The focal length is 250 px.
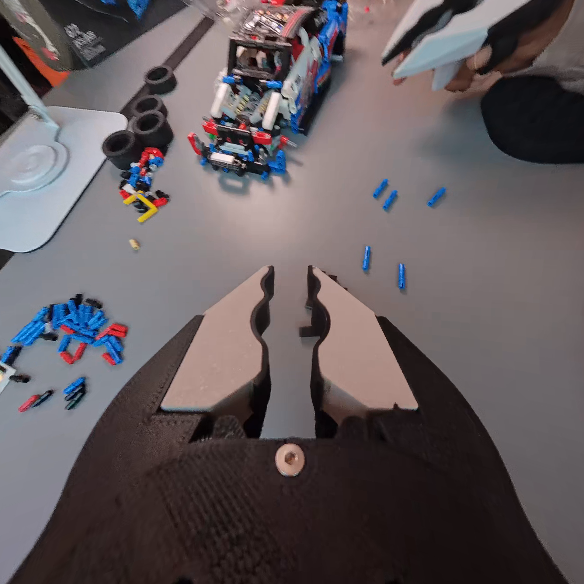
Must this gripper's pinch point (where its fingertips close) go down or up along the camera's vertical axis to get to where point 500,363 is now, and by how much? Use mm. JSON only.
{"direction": "down", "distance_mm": 70}

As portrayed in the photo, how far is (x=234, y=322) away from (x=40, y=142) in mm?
447

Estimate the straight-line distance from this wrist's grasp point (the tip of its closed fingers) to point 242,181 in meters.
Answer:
0.182

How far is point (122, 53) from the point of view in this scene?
40.3cm

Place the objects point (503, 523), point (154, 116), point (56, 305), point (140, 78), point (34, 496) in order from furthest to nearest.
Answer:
1. point (140, 78)
2. point (154, 116)
3. point (56, 305)
4. point (34, 496)
5. point (503, 523)

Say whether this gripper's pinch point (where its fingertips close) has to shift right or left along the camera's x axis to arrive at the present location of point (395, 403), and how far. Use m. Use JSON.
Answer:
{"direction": "right", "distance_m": 0.028}

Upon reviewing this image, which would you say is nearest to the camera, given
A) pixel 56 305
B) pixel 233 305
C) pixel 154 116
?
pixel 233 305

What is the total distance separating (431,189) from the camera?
255mm

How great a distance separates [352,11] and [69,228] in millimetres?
482

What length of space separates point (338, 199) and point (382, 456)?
25.2 centimetres

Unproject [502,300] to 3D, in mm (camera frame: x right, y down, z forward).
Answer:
(179, 7, 209)

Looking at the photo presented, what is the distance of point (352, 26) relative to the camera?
0.368 metres

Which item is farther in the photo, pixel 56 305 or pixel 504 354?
pixel 56 305

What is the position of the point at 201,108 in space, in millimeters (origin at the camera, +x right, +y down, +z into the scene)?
(-123, -250, 334)

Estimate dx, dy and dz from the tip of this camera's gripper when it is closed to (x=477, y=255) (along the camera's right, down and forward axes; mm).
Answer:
(170, -20, 72)

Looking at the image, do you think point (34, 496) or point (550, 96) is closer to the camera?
point (34, 496)

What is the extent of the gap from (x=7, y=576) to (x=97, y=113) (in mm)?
488

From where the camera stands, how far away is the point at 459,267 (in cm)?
22.2

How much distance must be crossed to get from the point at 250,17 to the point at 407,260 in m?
0.318

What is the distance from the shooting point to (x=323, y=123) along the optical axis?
0.995 ft

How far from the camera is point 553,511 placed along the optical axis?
0.157 metres

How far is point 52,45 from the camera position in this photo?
36.8cm

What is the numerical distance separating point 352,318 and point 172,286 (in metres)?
0.206

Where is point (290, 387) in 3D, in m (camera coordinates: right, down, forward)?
(-0.001, 0.078, 0.200)

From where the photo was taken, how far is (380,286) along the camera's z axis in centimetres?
22.3

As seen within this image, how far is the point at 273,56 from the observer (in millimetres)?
281
